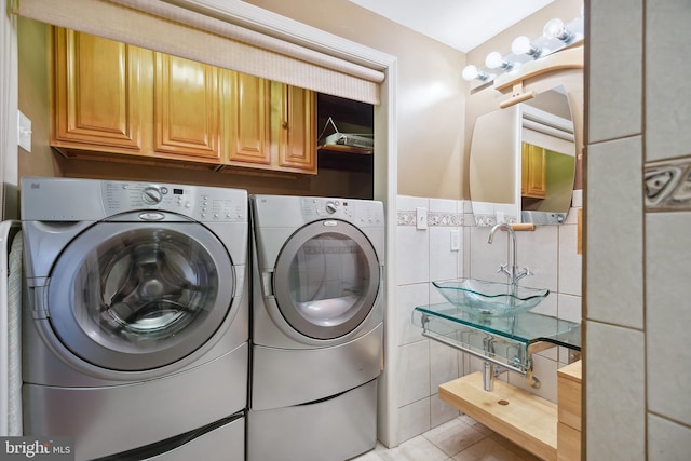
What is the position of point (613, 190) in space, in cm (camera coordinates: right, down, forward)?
(33, -5, 38)

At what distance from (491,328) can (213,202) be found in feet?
3.97

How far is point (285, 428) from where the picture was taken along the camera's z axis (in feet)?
4.42

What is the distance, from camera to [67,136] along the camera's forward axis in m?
1.34

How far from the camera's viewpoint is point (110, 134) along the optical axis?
1.43 metres

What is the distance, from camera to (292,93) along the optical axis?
1.88 metres

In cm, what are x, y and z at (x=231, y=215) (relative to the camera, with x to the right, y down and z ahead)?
(-45, -6, 122)

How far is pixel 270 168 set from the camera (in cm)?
184

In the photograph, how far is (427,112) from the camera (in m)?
1.78

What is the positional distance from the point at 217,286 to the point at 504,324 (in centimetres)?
121

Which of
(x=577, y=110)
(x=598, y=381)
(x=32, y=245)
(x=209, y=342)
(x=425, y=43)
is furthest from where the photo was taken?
(x=425, y=43)

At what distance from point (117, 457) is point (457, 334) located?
4.58 feet

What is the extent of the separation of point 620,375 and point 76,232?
1318mm

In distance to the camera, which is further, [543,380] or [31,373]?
[543,380]

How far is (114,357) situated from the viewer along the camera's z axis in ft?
3.29

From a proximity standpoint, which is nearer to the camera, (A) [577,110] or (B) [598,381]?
(B) [598,381]

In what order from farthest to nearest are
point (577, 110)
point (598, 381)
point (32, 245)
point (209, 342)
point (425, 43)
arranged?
point (425, 43), point (577, 110), point (209, 342), point (32, 245), point (598, 381)

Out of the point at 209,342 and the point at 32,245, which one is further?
the point at 209,342

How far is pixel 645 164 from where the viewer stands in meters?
0.35

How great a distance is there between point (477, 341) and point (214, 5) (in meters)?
1.74

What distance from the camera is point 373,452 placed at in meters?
1.59

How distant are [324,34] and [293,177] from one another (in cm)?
99

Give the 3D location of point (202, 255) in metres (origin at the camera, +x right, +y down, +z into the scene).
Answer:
(-0.54, 0.09, 1.17)
